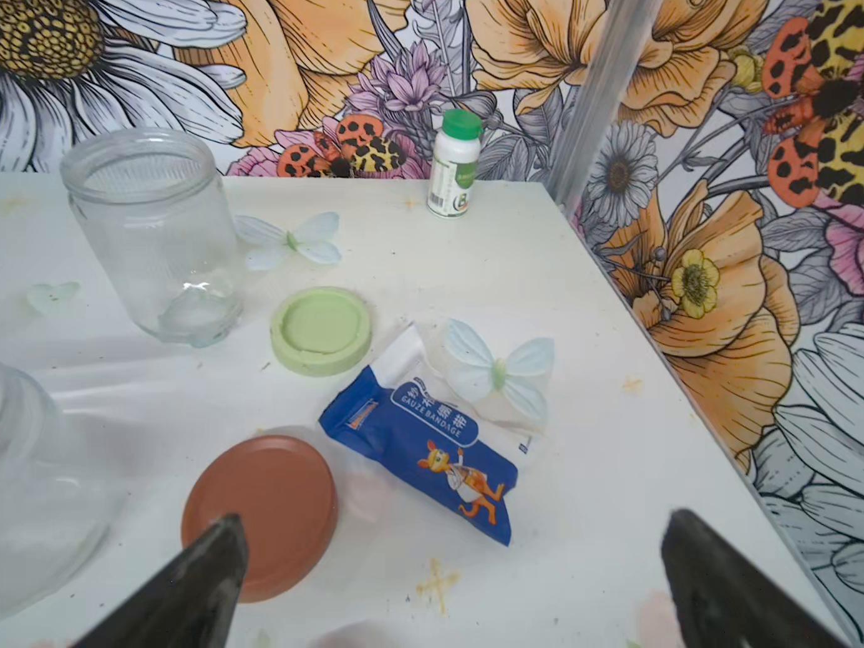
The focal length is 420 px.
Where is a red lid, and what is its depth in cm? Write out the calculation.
Position in the image: (267, 480)
Endpoints: (213, 462), (316, 563)
Size in the image = √((316 − 213)² + (563 − 462)²) = 144 px
Physical size ≈ 8.4 cm
Depth = focal length × physical size / size in the image = 420 × 8.4 / 144 = 24.5 cm
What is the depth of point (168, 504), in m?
0.250
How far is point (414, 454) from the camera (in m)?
0.273
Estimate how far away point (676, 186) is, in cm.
45.0
